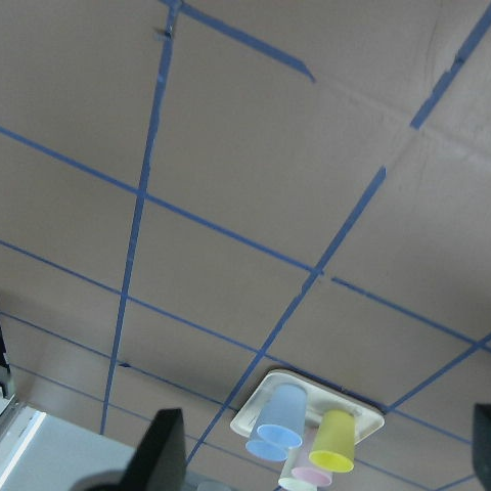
A gripper closing on the IKEA cup at (332, 450) needs an opening of about 0.064m.
In the real world, the longest dimension of the IKEA cup at (332, 450) is about 0.100m.
From where the picture was taken, the IKEA cup at (332, 450) is about 0.769m away.
